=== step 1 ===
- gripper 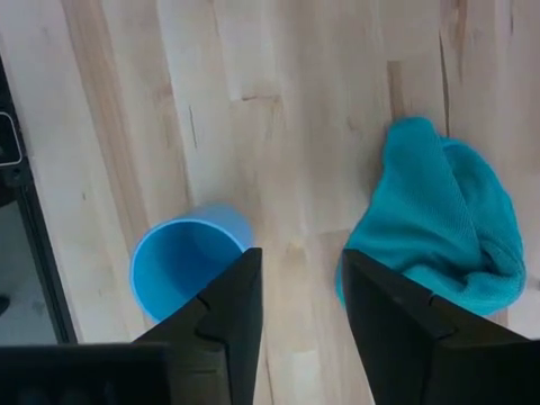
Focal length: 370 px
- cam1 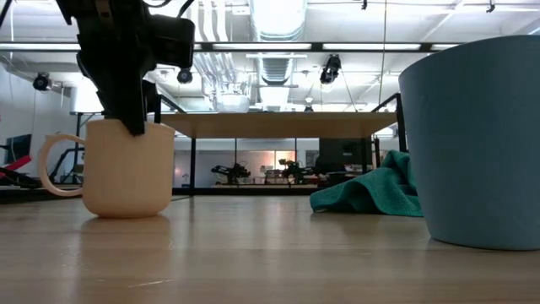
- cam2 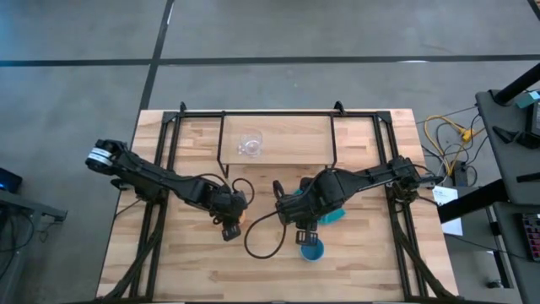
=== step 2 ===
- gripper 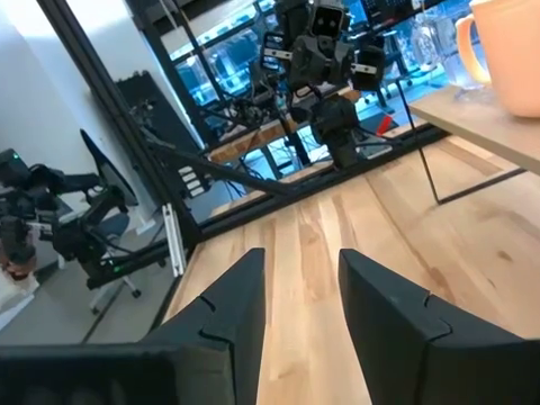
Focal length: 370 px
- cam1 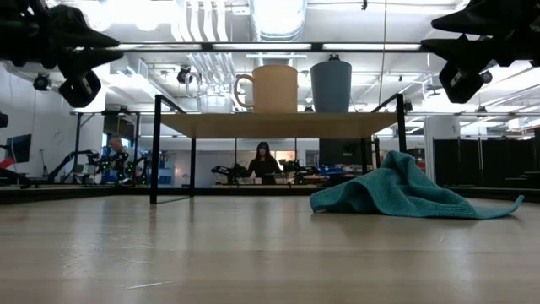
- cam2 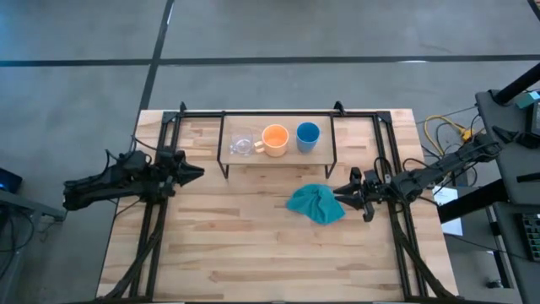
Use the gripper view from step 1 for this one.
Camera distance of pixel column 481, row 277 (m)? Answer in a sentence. The range from the camera to pixel column 481, row 277 is 0.253m.
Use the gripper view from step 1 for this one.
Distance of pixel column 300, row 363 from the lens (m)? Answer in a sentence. The depth at pixel column 300, row 363 is 0.344m.
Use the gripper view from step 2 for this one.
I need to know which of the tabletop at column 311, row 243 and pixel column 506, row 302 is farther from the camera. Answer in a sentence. Of the tabletop at column 311, row 243 and pixel column 506, row 302, the one farther from the camera is the tabletop at column 311, row 243.
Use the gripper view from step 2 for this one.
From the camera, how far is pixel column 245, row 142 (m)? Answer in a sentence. Relative to the camera, pixel column 245, row 142 sits at a depth of 1.719m.
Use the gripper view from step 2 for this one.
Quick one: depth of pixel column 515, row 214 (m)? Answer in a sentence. Pixel column 515, row 214 sits 0.408m from the camera.
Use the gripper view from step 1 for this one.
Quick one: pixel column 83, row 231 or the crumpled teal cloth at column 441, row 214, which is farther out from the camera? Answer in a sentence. Of the crumpled teal cloth at column 441, row 214 and pixel column 83, row 231, the one farther from the camera is pixel column 83, row 231.
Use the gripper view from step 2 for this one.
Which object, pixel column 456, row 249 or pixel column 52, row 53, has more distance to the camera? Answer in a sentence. Between pixel column 52, row 53 and pixel column 456, row 249, the one that lies farther from the camera is pixel column 52, row 53.
